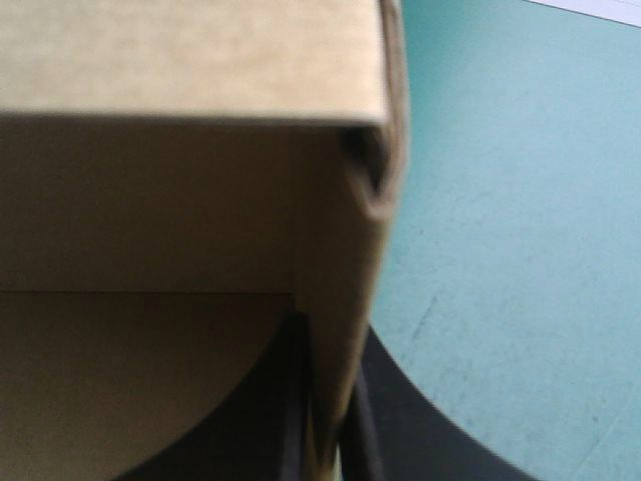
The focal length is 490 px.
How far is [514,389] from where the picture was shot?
21.1 centimetres

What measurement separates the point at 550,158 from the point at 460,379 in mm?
148

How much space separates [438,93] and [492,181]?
78 millimetres

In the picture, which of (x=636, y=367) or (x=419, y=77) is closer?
(x=636, y=367)

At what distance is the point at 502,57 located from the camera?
0.35 meters

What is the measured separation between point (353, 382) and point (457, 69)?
0.977 feet

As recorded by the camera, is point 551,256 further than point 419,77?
No

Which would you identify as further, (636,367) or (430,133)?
(430,133)

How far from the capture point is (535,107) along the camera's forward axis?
0.32m

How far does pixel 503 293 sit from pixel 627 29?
25.4 cm

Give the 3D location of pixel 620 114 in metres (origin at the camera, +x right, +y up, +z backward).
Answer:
(0.188, 0.064, -0.311)

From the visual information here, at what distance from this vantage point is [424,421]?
75 mm

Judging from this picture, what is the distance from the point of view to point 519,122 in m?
0.31

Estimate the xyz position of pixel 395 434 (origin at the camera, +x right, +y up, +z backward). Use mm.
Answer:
(11, -31, -71)

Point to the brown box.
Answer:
[181, 200]

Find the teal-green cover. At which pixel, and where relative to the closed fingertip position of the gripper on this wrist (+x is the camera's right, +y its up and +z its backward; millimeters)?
(521, 252), offset (101, 15, -129)

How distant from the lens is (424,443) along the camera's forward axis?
0.225 ft

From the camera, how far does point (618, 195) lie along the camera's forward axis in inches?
10.76

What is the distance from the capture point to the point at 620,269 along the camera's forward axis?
24.7cm
